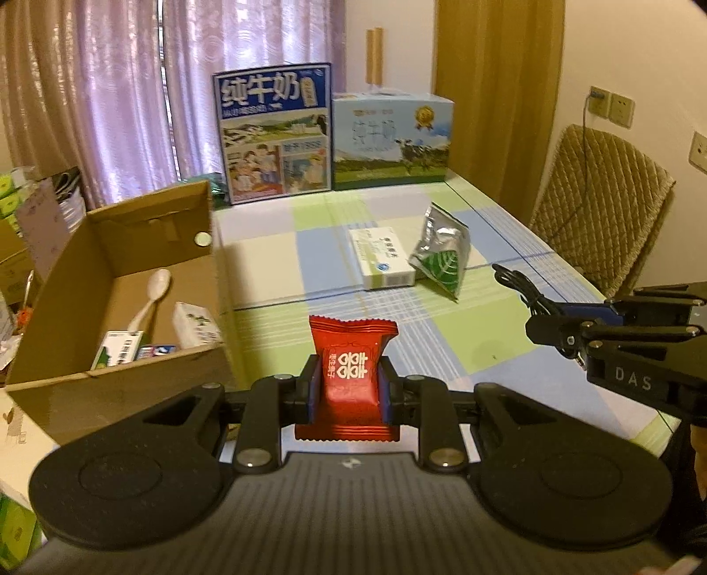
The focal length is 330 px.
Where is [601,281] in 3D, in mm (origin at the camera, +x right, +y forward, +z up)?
(729, 760, 3)

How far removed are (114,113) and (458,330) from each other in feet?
5.430

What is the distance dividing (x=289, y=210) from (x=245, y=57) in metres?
1.088

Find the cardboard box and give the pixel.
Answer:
(207, 212)

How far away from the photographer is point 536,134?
89.8 centimetres

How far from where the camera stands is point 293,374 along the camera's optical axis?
33.7cm

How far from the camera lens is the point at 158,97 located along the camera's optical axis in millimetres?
1134

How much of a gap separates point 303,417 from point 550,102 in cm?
118.5

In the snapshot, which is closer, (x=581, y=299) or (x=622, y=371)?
(x=622, y=371)

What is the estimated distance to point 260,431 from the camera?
7.0 centimetres

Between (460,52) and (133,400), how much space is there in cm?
95.0

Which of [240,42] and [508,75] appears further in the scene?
[240,42]

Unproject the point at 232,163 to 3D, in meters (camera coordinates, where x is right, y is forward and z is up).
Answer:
(-0.235, 0.591, 0.234)

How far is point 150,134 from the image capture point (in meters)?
1.230

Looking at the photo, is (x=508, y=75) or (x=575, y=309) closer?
(x=575, y=309)

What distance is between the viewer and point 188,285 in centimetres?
44.2

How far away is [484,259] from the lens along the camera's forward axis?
0.505 m

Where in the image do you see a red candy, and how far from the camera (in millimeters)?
(348,376), 135 millimeters

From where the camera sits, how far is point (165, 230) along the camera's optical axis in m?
0.443
